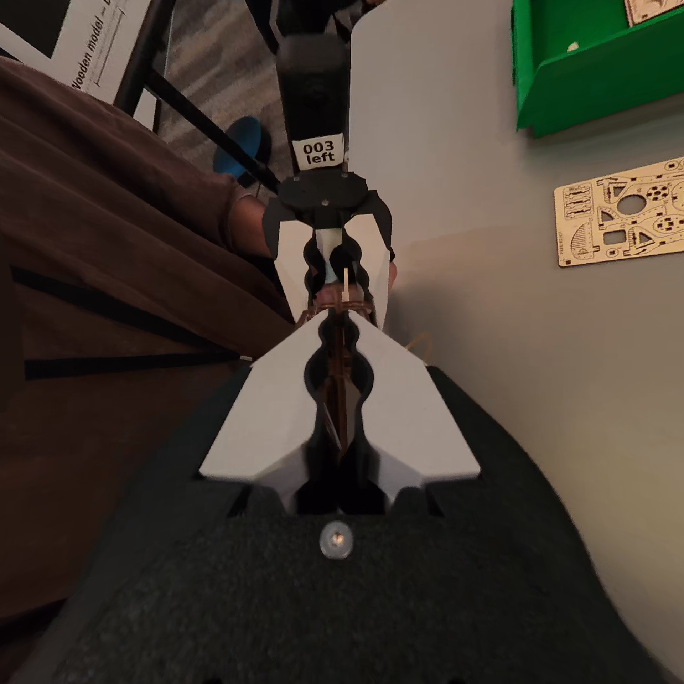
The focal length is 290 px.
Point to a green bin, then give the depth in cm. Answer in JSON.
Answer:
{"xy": [592, 73], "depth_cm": 25.3}

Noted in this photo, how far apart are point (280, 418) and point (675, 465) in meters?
0.359

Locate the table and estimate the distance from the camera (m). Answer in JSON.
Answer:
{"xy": [518, 407], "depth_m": 0.309}

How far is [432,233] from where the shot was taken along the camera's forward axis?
1.249ft

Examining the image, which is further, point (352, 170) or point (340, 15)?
point (340, 15)

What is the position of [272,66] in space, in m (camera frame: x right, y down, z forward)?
(-0.394, -1.566, 1.631)

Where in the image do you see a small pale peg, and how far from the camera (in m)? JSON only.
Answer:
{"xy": [346, 291], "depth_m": 0.159}

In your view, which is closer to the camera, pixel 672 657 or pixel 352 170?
pixel 672 657

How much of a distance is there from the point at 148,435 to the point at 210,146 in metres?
2.141

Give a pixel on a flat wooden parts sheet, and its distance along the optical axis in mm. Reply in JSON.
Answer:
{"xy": [621, 214], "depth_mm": 284}

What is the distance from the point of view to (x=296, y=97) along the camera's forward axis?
18.5cm

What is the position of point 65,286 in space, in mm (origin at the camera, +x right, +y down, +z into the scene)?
(-235, -47, 244)

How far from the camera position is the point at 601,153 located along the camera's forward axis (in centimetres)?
30.1

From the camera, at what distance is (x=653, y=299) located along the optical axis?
0.878 feet

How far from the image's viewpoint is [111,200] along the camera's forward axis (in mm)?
289

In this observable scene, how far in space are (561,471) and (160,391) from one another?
0.416m

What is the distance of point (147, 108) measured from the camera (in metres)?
2.135

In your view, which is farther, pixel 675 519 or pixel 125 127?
pixel 125 127

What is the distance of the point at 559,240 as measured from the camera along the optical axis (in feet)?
1.007

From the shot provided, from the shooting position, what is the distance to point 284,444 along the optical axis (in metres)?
0.070

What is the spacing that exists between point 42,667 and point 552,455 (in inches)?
14.28
